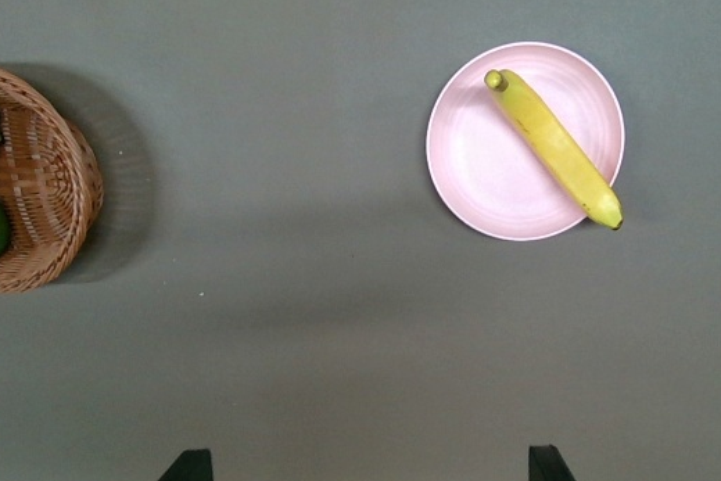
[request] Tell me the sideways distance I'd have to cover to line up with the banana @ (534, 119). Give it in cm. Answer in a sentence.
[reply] With respect to the gripper tips, the lateral displacement of the banana @ (534, 119) is 13.3 cm to the right.
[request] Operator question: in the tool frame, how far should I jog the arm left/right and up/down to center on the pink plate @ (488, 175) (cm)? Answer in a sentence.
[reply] To line the gripper up with the pink plate @ (488, 175) in its own frame, it should move 10.1 cm to the right and 10.2 cm up.
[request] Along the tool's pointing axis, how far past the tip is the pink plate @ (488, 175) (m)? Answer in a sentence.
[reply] The remaining forward travel before the fingers are even with the pink plate @ (488, 175) is 0.414 m.
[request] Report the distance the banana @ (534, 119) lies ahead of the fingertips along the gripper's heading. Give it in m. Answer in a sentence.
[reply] Measured along the approach axis, the fingertips are short of the banana @ (534, 119) by 0.355 m.
